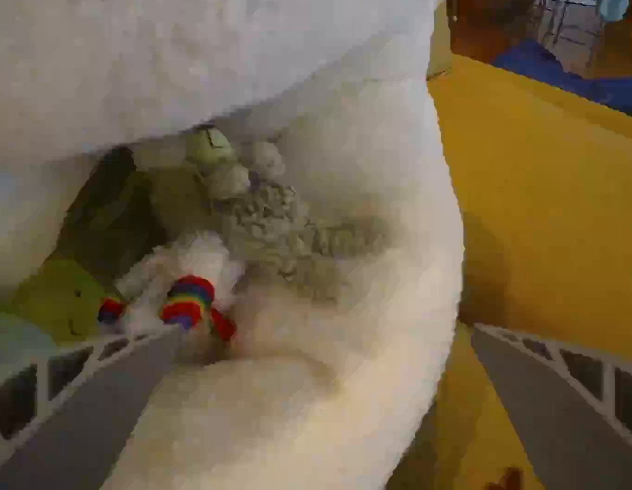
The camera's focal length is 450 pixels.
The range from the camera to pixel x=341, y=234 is 262 mm.
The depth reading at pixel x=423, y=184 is 302 mm.
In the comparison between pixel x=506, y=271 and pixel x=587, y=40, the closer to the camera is pixel x=506, y=271.
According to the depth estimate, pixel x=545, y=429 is 82 mm from the camera.
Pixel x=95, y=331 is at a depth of 219 mm.
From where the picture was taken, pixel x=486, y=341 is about 105 mm away.
